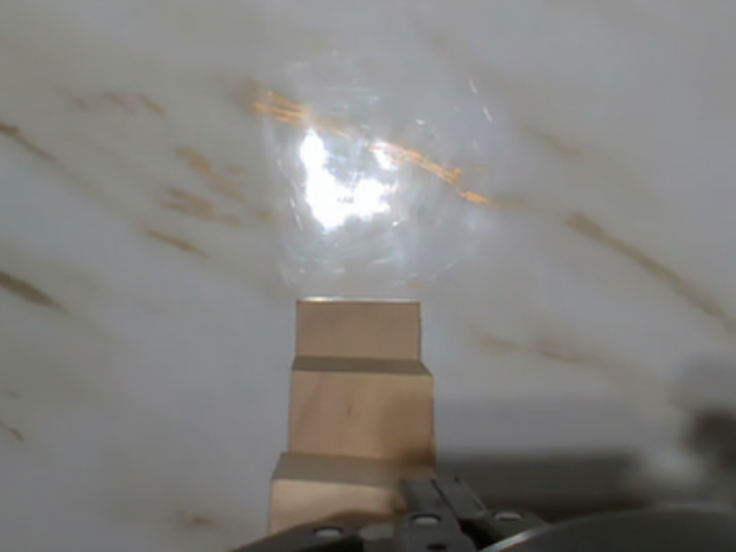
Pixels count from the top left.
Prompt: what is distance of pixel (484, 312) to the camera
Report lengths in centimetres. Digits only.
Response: 41.0

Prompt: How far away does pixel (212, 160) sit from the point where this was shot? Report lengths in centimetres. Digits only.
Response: 41.4

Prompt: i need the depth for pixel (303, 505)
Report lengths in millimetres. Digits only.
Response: 263

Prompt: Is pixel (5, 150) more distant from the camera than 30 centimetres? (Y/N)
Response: Y

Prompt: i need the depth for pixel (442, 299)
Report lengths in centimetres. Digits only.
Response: 41.1

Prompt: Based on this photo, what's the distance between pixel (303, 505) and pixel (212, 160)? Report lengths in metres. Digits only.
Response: 0.198

